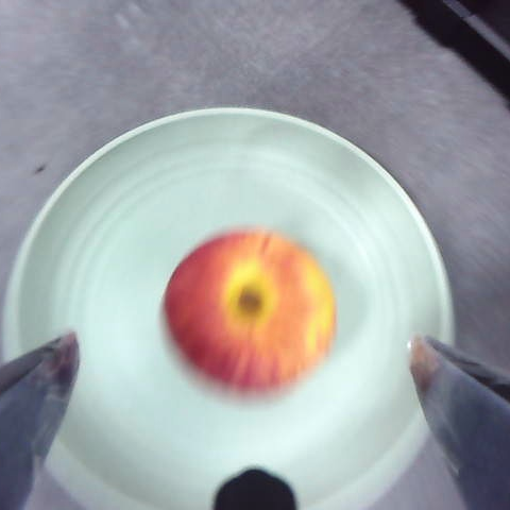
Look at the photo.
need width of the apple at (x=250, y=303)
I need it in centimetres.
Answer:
Just about 6.0 cm.
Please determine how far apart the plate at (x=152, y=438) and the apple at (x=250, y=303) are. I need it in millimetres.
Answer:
Just about 106 mm.
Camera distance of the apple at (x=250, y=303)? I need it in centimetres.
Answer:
Estimated at 17.1 cm.
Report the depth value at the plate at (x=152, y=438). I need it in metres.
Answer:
Its depth is about 0.233 m.
